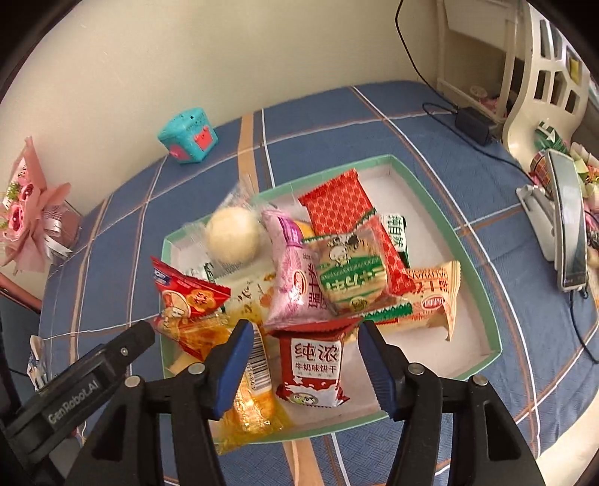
[INFO] depth separation the small red-and-white milk biscuit packet located at x=313, y=368 to the spot at x=236, y=250 (cm): 6.4
[INFO] the orange-and-white packet located at x=434, y=299 or the red patterned packet located at x=337, y=202 farther away: red patterned packet
[INFO] depth to the barcode located at x=258, y=369 (cm): 14.4
[INFO] Euclidean distance the orange-and-white packet located at x=434, y=299 to the pink pillow pack located at x=296, y=284 (cm): 10.1
